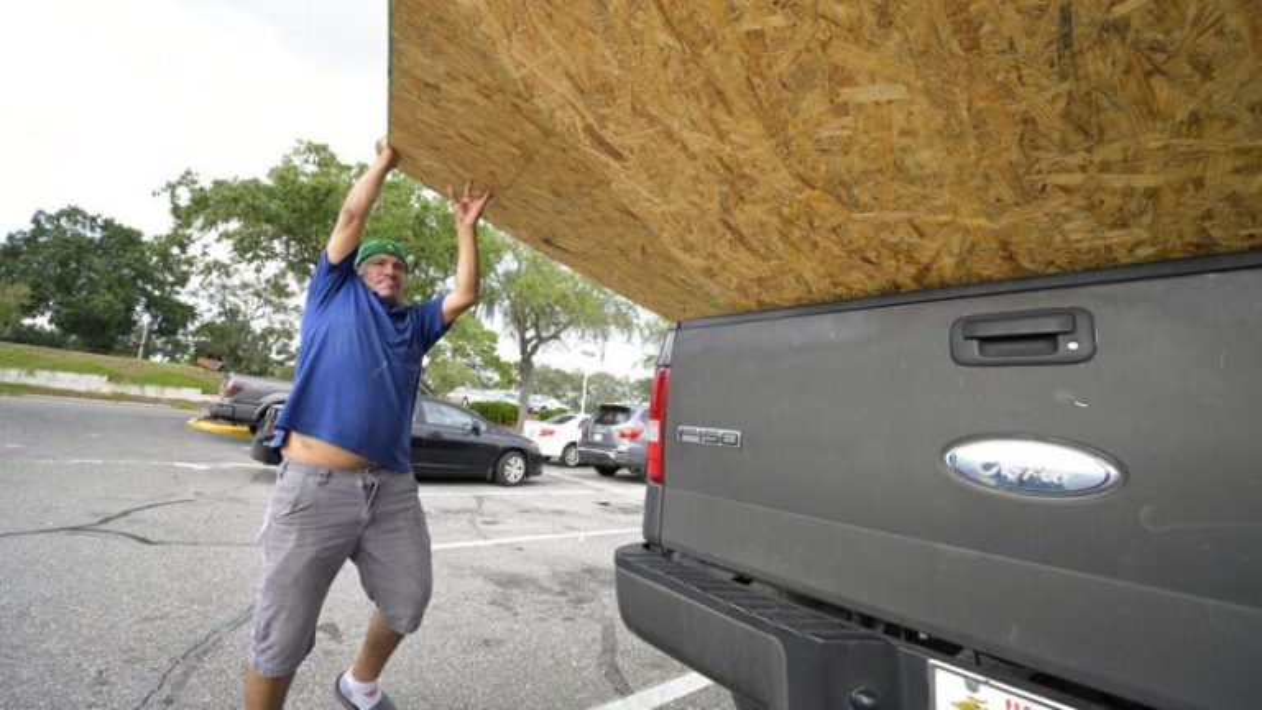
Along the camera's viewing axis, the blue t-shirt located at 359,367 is 2.5 m out.
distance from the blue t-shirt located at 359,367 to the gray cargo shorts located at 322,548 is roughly 0.6 m
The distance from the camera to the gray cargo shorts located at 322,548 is 2.3 m.
